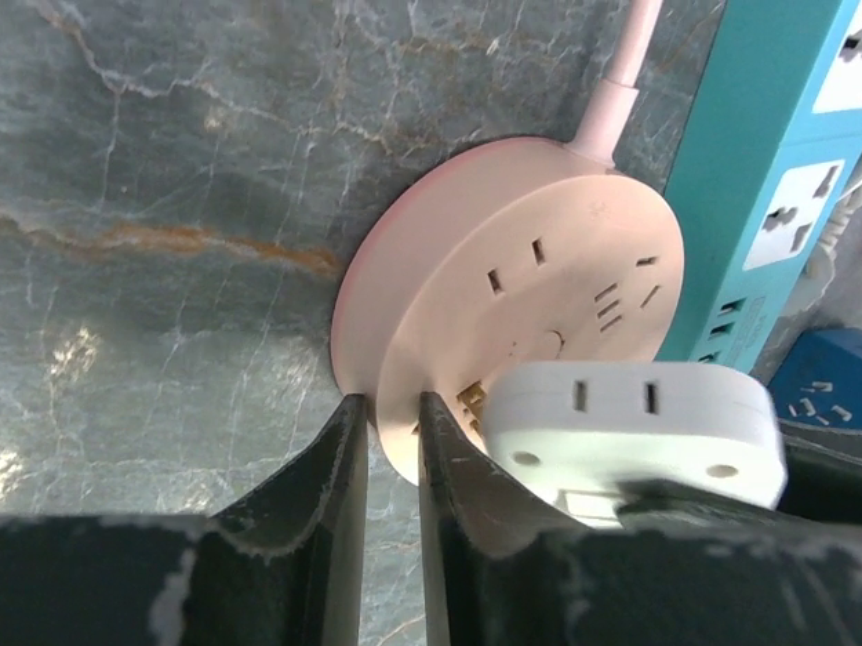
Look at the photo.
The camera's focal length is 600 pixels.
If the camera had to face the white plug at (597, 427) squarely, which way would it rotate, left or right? right
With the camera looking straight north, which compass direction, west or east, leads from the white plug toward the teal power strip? east
